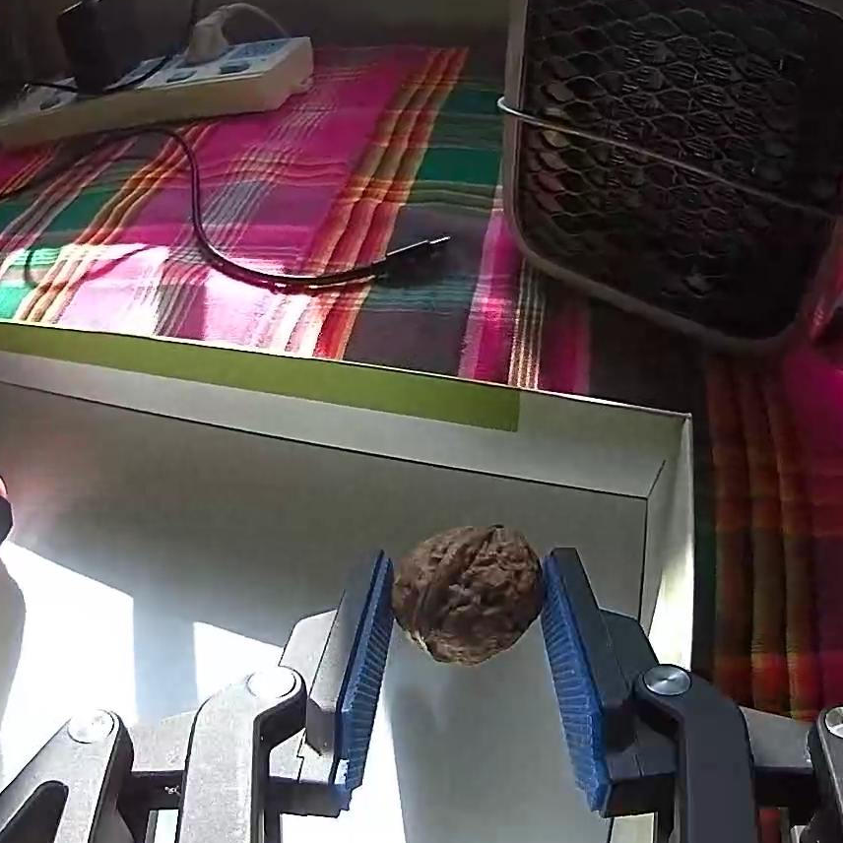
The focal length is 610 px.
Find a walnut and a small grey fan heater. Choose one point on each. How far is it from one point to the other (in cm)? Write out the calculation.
Walnut: pixel (467, 591), depth ≈ 10.8 cm
Small grey fan heater: pixel (708, 102), depth ≈ 12.8 cm
Offset across the image ≈ 12.6 cm
Depth offset = 12.8 − 10.8 = 2.0 cm
Total distance = √(offset across the image² + depth offset²) = √(12.6² + 2.0²) = 12.8 cm
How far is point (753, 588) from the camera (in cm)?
13.8
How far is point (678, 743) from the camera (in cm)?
6.5
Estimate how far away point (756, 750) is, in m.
0.064
